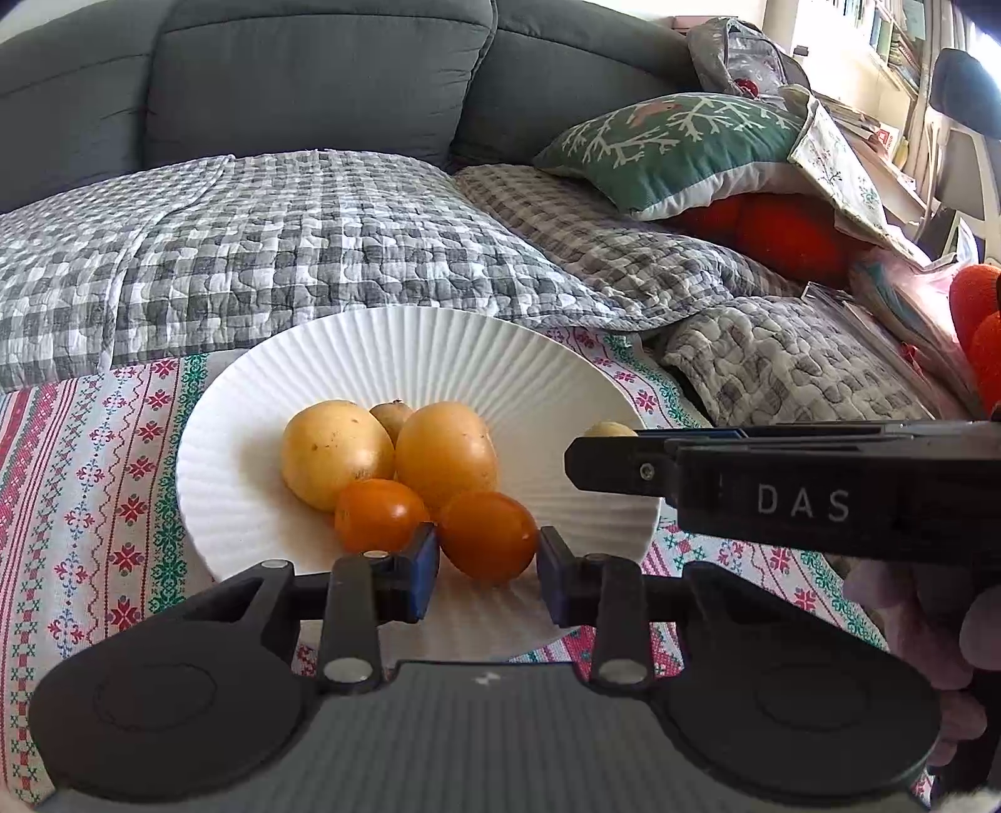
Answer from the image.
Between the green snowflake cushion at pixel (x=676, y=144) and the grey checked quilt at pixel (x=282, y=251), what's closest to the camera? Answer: the grey checked quilt
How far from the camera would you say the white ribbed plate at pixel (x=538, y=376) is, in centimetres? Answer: 25.7 cm
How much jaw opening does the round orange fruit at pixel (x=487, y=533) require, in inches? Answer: 1.4 in
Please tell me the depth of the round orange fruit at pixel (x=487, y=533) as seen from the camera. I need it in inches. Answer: 5.7 in
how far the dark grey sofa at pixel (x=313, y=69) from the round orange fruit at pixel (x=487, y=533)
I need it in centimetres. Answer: 76.2 cm
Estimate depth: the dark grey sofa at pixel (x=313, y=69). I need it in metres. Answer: 0.534 m
